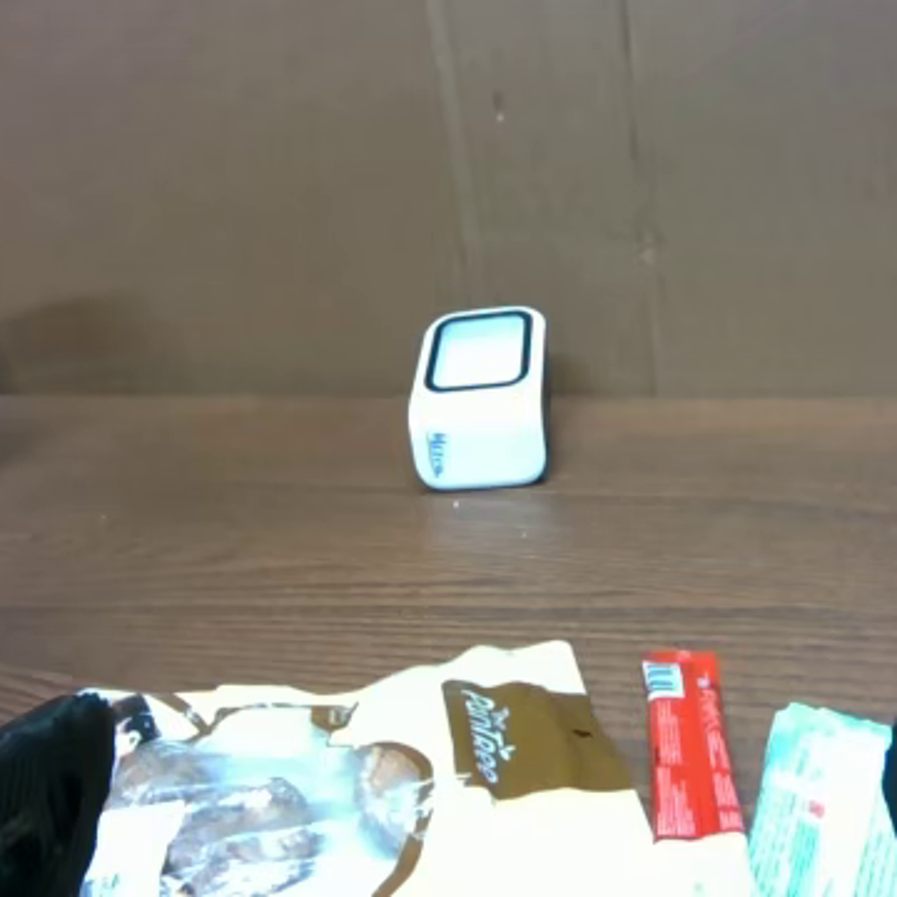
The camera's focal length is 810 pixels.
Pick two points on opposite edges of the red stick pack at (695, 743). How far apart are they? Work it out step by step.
Real size ≈ 2.6 cm
Opposite edges: (654, 748), (725, 740)
Apparent size = sqrt((725 - 654)^2 + (748 - 740)^2) = 71 px
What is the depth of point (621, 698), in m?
0.35
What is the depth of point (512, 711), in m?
0.32
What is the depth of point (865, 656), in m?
0.35
